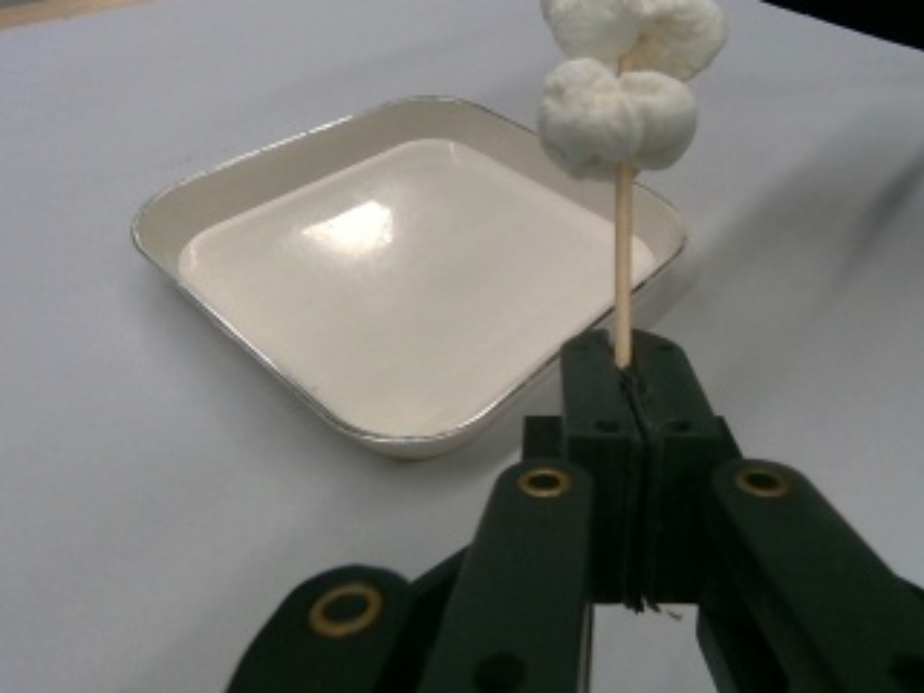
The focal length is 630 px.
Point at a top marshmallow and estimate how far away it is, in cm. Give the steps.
Position in the image: (668, 33)
Edge pixels: (558, 40), (723, 40)
Apparent size = 723 − 558 = 165 px
Real size ≈ 3.1 cm
Distance = focal length × real size ÷ apparent size = 630 × 3.1 ÷ 165 = 11.8 cm
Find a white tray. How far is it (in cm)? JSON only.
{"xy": [388, 249], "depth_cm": 23.2}
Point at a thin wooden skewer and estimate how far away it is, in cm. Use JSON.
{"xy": [625, 174], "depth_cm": 11.3}
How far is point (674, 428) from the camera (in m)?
0.08
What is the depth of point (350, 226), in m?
0.24
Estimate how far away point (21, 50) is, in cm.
31.7
